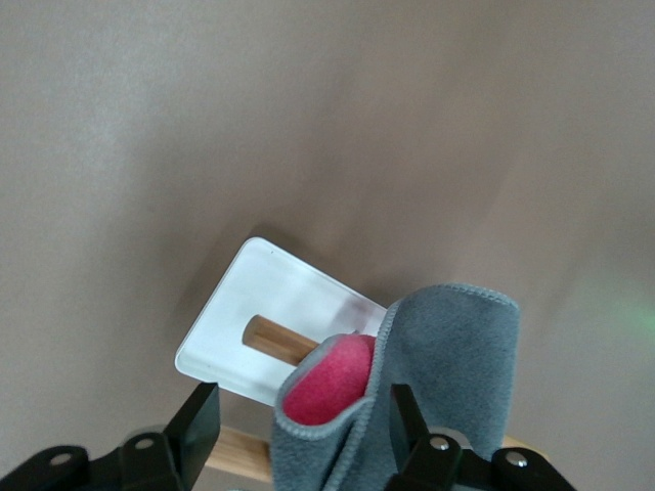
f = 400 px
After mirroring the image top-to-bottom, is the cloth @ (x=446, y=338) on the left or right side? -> right
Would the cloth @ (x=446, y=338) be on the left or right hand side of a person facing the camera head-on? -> left
